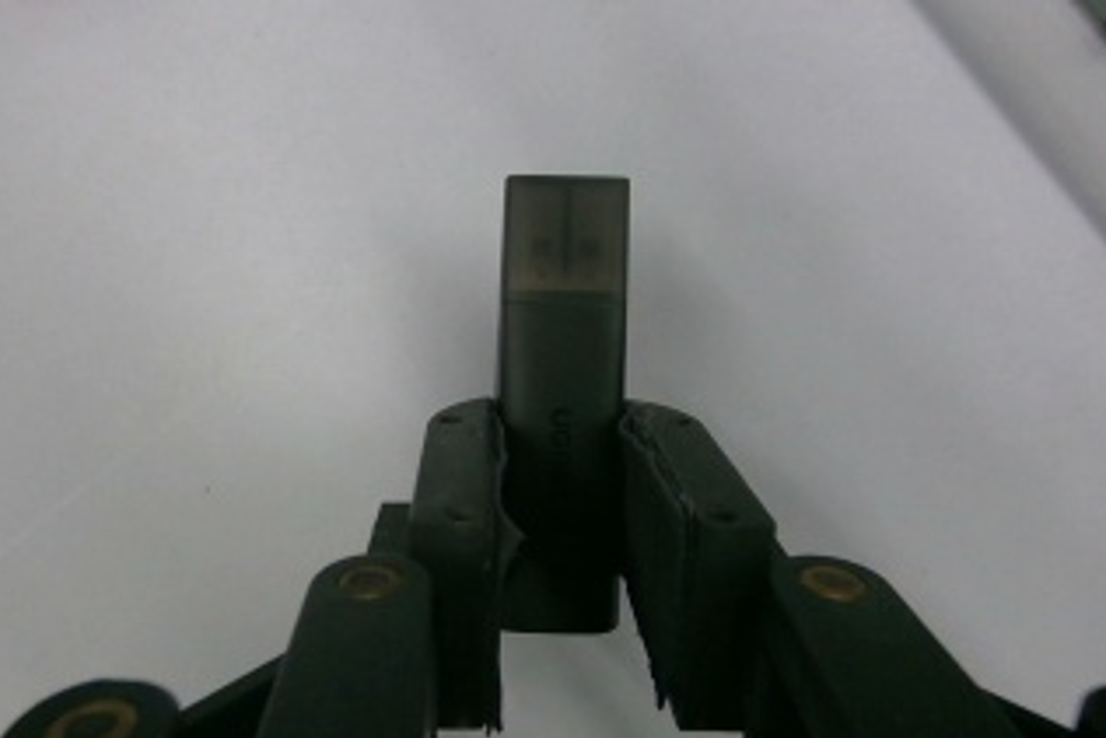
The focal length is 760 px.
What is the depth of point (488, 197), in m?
0.13
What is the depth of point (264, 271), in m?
0.13
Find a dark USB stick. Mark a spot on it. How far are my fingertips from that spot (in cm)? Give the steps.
Where the fingertips would meet: pixel (555, 462), depth ≈ 11.2 cm
Dark USB stick: pixel (561, 355), depth ≈ 8.6 cm
Forward = object depth - fingertip depth = 8.6 - 11.2 = -2.6 cm
Right of the fingertips ≈ -0.1 cm
Down from the fingertips ≈ -1.4 cm
Total distance = √(forward² + right² + down²) = √((-2.6)² + (-0.1)² + (-1.4)²) = 3.0 cm
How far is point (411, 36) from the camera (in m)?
0.13
